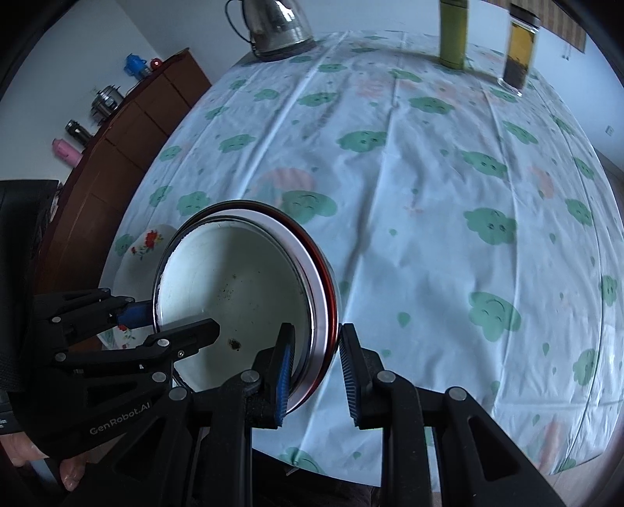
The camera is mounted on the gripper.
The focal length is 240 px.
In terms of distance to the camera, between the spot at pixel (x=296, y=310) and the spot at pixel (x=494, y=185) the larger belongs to the spot at pixel (x=494, y=185).
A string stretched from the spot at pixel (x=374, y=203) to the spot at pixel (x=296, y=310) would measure 15.7 cm.
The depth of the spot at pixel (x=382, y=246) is 22.4 cm.
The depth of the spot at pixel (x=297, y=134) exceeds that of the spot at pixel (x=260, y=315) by 15.2 cm.
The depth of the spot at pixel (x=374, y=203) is 24.1 cm.
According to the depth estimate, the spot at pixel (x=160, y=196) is 34.9 cm from the camera.
